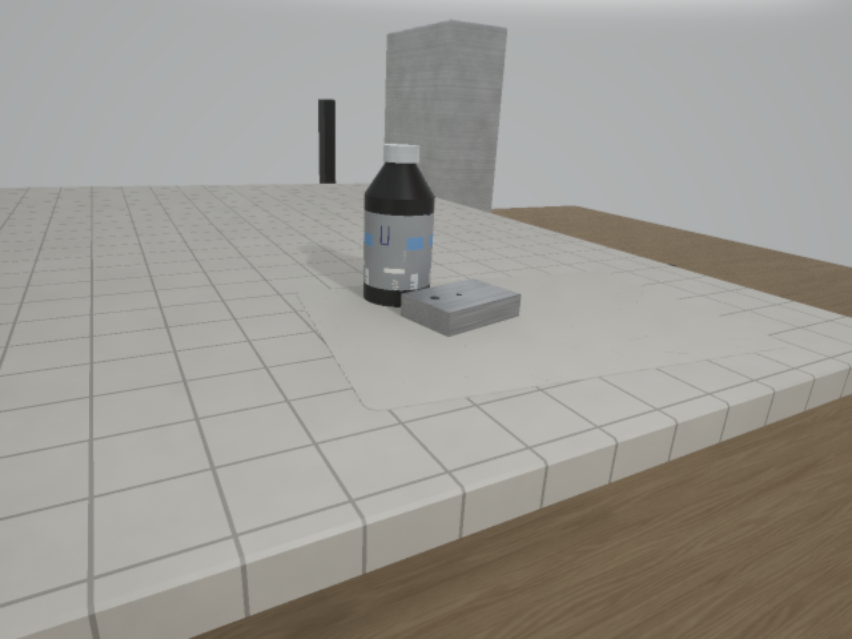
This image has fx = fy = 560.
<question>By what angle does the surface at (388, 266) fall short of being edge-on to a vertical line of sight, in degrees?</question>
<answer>0°</answer>
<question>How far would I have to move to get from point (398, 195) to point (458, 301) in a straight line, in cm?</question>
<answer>9.8cm</answer>
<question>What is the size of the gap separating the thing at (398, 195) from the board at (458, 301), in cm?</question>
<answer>1.2cm</answer>
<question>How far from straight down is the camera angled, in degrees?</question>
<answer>70°</answer>
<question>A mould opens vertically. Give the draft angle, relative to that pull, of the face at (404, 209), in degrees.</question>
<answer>0°</answer>
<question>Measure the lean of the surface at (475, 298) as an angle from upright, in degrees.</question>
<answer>88°</answer>
